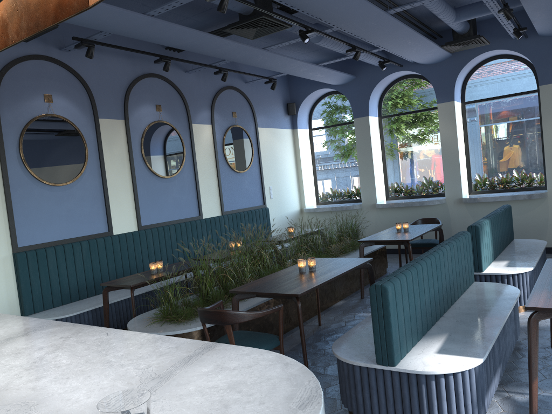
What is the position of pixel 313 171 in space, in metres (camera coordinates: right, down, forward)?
(0.83, -0.78, 10.53)

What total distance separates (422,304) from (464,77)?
6486mm

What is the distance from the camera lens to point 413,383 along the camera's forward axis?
2815 millimetres

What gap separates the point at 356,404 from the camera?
121 inches

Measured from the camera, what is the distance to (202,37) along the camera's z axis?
18.8 ft

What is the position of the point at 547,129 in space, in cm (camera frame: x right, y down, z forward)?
(429, -123, 755)

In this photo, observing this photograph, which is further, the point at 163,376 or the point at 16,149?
the point at 16,149

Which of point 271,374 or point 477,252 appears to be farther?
point 477,252

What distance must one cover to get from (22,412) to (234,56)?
5.89m

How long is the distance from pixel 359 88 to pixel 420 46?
2.15 m

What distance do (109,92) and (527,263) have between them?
217 inches

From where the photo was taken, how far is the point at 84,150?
236 inches

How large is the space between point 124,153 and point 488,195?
587 cm

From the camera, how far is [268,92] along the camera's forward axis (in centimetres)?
948

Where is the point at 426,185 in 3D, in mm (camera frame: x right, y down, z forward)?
(2897, -420, 9193)

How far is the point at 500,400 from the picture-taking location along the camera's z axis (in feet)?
10.5

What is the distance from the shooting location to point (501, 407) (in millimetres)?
3123

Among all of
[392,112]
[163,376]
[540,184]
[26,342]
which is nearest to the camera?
[163,376]

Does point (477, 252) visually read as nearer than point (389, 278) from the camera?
No

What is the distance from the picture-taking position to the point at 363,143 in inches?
366

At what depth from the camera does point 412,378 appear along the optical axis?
2815mm

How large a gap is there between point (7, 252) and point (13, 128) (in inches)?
53.7

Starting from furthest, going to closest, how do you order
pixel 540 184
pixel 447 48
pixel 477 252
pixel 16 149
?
pixel 540 184
pixel 447 48
pixel 16 149
pixel 477 252
